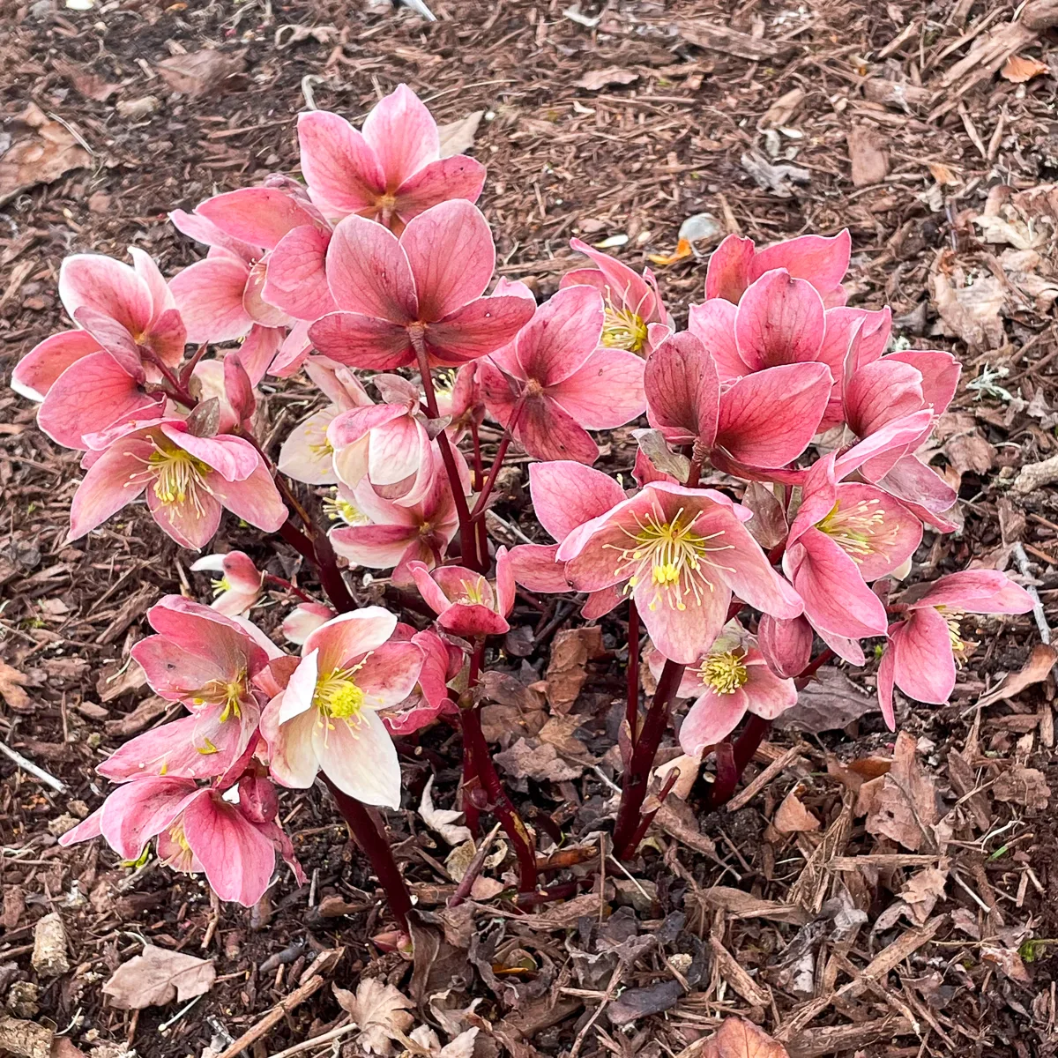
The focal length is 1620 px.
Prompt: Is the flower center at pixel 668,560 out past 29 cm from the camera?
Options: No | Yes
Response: Yes

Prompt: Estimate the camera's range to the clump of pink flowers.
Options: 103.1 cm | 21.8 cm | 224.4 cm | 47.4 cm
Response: 47.4 cm

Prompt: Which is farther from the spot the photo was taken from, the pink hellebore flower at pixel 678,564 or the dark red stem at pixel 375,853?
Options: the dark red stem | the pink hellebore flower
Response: the dark red stem

